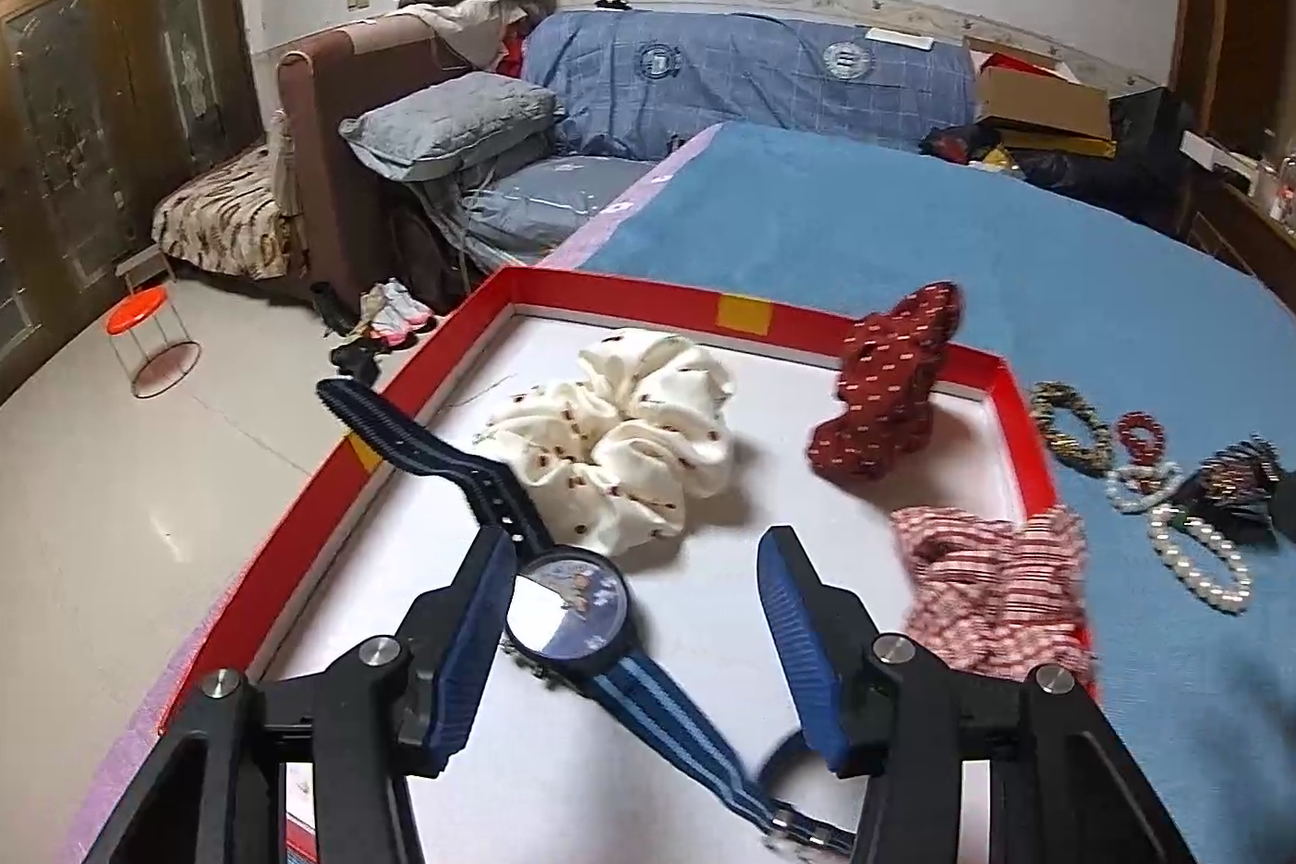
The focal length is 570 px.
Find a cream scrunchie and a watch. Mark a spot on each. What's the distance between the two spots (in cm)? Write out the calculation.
Cream scrunchie: at (609, 452), depth ≈ 18.4 cm
Watch: at (574, 614), depth ≈ 15.4 cm
Gap in the image plane ≈ 4.5 cm
Depth gap = 18.4 − 15.4 = 3.0 cm
Straight-line distance = √(gap in the image plane² + depth gap²) = √(4.5² + 3.0²) = 5.4 cm
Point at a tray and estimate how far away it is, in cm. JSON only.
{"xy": [574, 852], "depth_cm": 11.4}
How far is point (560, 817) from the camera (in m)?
0.12
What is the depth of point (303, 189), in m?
1.41
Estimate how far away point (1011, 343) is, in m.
0.30
